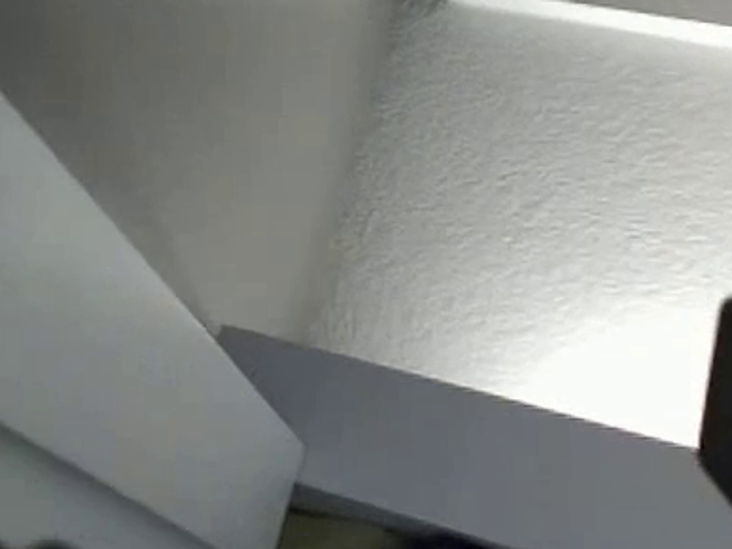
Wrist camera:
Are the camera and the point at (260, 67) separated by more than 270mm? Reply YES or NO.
YES.
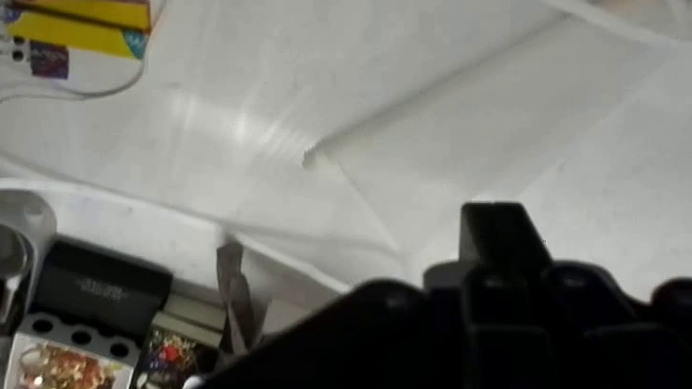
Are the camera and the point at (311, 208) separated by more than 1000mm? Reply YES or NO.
NO.
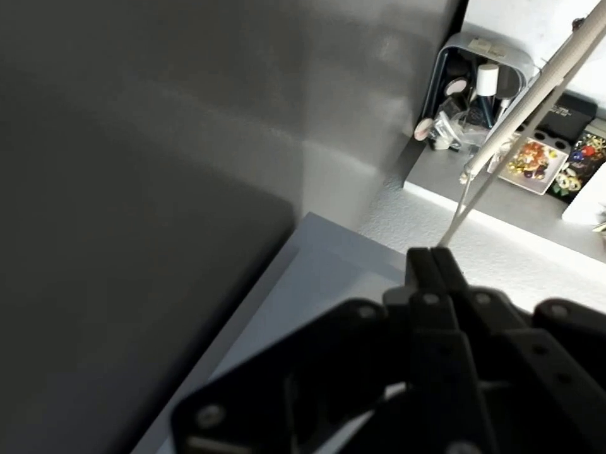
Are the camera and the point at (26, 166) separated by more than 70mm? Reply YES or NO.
YES.
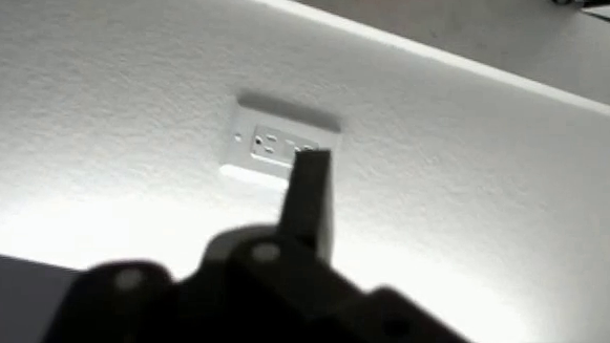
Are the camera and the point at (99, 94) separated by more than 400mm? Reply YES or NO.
YES.
